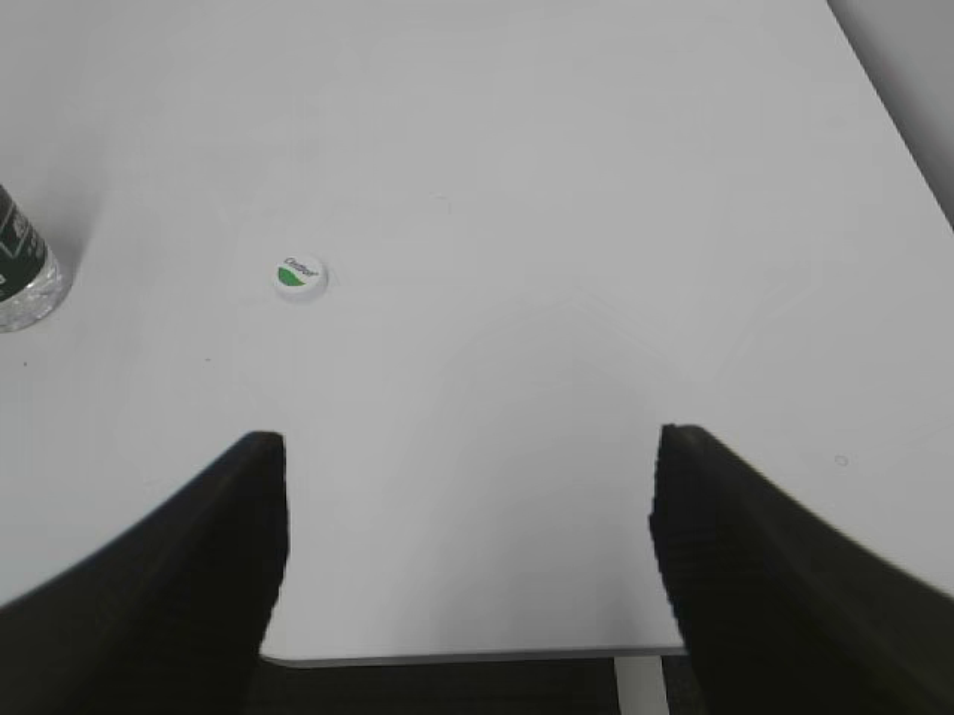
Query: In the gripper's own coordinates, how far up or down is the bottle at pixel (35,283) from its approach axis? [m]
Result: 0.072 m down.
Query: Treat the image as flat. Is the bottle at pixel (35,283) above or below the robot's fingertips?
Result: Above.
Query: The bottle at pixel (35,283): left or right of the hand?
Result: Left.
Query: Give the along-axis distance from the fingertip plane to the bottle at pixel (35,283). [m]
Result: 0.289 m.
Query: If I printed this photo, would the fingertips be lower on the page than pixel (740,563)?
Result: No.
